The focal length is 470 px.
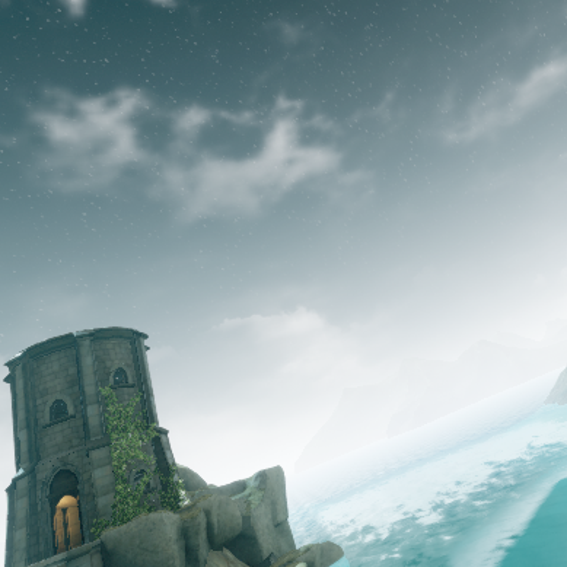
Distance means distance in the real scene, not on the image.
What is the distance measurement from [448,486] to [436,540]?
8.37 m

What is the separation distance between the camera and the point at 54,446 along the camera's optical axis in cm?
2529

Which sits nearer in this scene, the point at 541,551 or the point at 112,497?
the point at 112,497

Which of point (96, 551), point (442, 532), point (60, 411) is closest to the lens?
point (96, 551)

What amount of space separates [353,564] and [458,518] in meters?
13.1

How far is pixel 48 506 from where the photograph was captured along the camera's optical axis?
24.4 meters

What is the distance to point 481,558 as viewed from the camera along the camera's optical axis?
3435 cm

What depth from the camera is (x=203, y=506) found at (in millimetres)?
25030

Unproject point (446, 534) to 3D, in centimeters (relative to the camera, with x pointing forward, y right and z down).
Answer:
(5586, 1913, 2803)

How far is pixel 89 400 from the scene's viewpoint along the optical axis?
2569 centimetres

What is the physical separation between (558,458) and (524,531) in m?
16.8

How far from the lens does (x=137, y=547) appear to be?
21.7 metres

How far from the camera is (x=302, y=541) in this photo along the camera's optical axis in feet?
248

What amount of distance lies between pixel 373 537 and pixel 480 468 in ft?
53.3

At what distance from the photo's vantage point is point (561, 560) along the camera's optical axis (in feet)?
101

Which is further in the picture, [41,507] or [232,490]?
[232,490]

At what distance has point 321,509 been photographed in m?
82.1

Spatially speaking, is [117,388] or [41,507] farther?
[117,388]

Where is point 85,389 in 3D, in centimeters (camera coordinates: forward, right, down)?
(2582, -959, 498)

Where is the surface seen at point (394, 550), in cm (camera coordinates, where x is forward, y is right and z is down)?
(5605, 1302, 2932)

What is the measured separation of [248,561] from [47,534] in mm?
9721

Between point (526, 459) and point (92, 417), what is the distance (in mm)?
47393

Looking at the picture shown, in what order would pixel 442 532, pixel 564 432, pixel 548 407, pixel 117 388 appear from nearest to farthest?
pixel 117 388 < pixel 564 432 < pixel 442 532 < pixel 548 407
